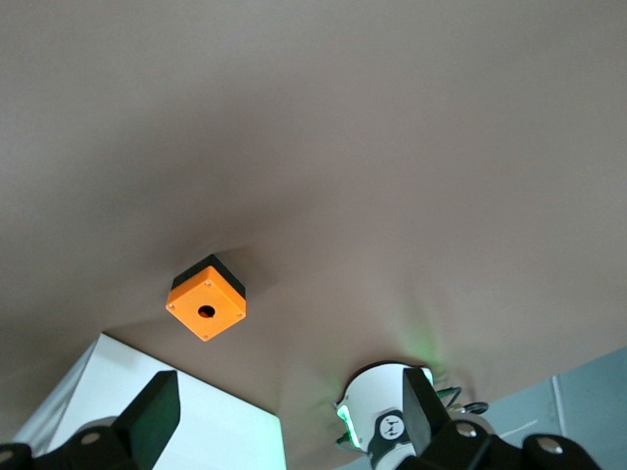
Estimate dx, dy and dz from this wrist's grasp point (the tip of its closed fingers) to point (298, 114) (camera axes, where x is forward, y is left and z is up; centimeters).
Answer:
(28.8, 1.0, 20.6)

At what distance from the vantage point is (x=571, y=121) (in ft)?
1.675

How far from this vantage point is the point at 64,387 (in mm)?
529

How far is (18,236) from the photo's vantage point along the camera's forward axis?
46.8cm

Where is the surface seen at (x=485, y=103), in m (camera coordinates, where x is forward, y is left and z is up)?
(0.479, -0.216, 0.170)

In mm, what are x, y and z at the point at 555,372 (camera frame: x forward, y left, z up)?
(772, -494, -280)

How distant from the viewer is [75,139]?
1.400 feet

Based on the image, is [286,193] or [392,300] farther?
[392,300]

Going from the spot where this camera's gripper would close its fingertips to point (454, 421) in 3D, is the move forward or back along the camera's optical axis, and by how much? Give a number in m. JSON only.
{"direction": "back", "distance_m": 0.054}

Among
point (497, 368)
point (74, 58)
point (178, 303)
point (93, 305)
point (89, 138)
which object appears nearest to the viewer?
point (74, 58)

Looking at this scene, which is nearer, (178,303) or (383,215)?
(178,303)

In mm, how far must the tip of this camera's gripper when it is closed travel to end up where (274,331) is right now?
453

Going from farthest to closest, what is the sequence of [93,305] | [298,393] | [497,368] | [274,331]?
[497,368]
[298,393]
[274,331]
[93,305]

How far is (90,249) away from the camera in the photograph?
491 mm

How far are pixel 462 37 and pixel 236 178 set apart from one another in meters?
0.317

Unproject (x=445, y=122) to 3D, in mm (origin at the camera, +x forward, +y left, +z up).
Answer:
(484, -166, 146)

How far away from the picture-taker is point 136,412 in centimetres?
11.7

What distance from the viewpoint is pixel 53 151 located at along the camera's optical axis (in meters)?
0.429

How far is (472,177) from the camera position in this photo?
1.733ft

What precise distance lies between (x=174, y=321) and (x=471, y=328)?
501mm

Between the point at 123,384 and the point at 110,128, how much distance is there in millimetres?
336

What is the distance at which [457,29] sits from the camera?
1.422 ft

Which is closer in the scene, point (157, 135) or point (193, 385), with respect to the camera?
point (157, 135)

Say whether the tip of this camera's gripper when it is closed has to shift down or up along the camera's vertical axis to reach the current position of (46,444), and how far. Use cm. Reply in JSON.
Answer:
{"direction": "down", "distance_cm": 16.5}

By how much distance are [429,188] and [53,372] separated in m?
0.625

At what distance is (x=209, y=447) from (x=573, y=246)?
0.647 metres

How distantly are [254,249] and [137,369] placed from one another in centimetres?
24.8
